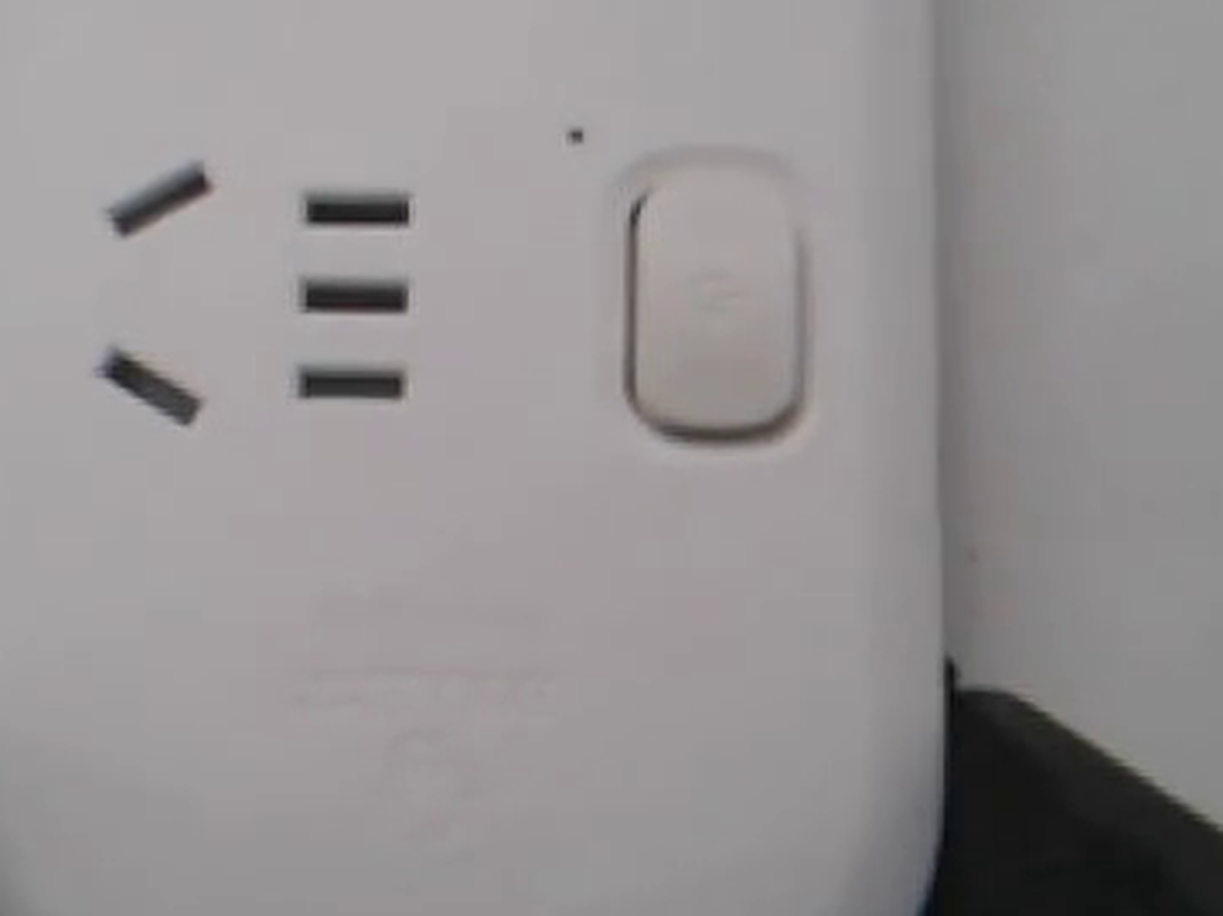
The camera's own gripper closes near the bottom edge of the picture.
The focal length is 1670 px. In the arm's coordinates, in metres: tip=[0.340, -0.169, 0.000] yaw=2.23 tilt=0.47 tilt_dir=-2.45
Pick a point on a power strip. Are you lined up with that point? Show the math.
Power strip: pixel (420, 553)
Going straight down, the gripper lands at: (435, 885)
Gap right in the image ~ -0.001 m
Gap up in the image ~ 0.023 m
Image right, in the arm's axes = (cos(yaw), sin(yaw)) = (cos(2.23), sin(2.23)) = (-0.612, 0.790)
Image up, in the arm's axes = (-sin(yaw), cos(yaw)) = (-0.790, -0.612)
Move = gap right * image right + gap up * image up = -0.001 * (-0.612, 0.790) + 0.023 * (-0.790, -0.612) = (-0.018, -0.015) m
Target = tip + move = (0.340, -0.169) + (-0.018, -0.015) = (0.322, -0.184) m
Length of the move = sqrt((-0.018)**2 + (-0.015)**2) = 0.023 m
Lined up (within 0.02 m)? 0.023 >= 0.02, so no
